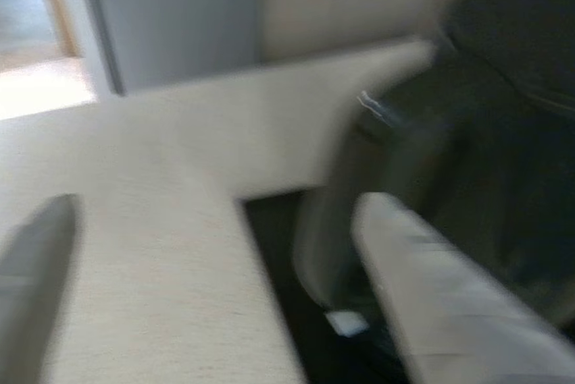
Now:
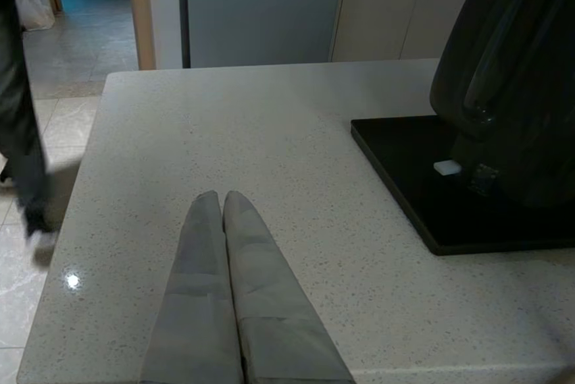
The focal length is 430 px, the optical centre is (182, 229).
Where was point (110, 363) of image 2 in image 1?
out of view
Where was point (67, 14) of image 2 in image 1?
out of view
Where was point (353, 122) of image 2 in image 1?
[243, 203]
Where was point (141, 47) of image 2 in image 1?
[54, 7]
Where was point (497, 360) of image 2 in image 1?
out of view
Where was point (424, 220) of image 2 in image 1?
out of view
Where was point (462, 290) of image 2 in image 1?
out of view
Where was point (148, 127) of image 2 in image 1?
out of view
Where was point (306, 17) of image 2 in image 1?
out of view
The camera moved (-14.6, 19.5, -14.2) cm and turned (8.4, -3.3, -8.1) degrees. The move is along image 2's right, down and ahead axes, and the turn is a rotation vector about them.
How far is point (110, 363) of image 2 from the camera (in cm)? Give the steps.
In image 1: out of view, so can't triangulate
Estimated depth ≈ 35.6 cm
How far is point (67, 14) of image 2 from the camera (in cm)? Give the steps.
In image 1: out of view, so can't triangulate
Estimated depth ≈ 437.7 cm
